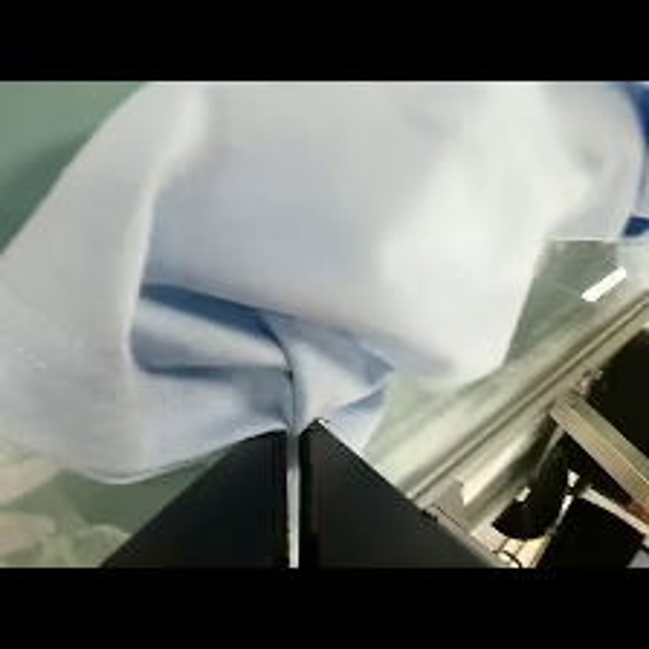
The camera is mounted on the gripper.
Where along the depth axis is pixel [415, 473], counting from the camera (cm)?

41.0 cm

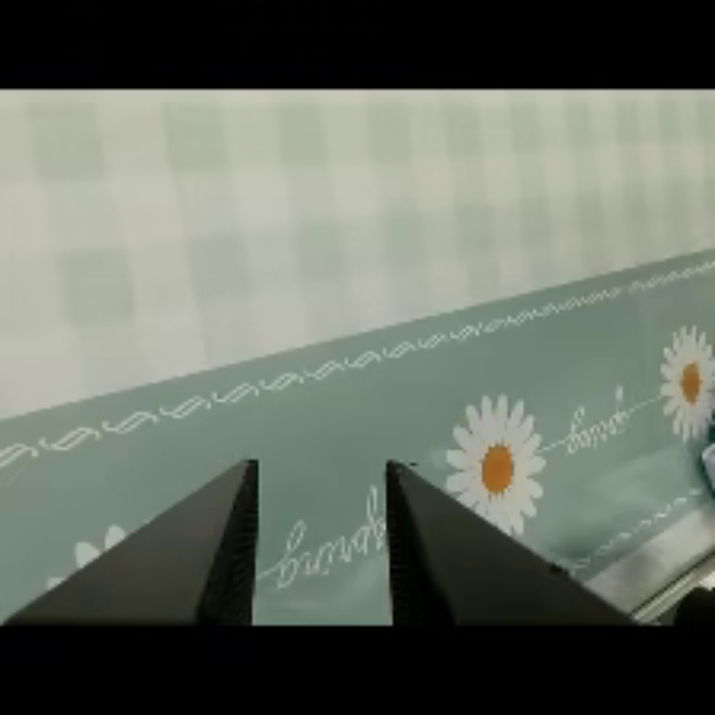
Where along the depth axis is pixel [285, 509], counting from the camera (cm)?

48.9 cm

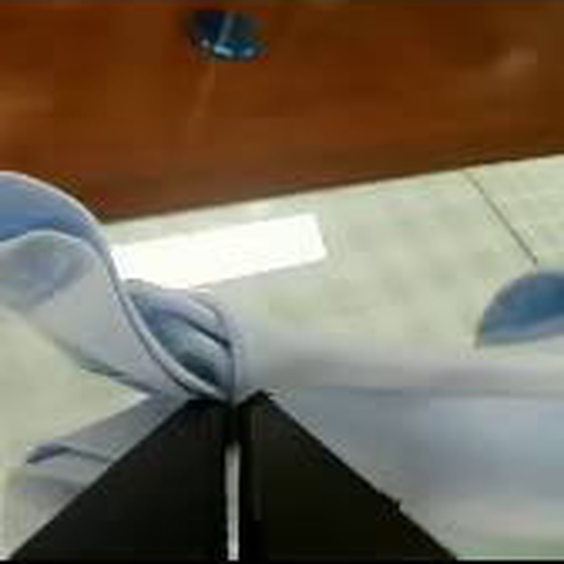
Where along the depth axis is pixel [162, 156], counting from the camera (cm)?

94.3 cm

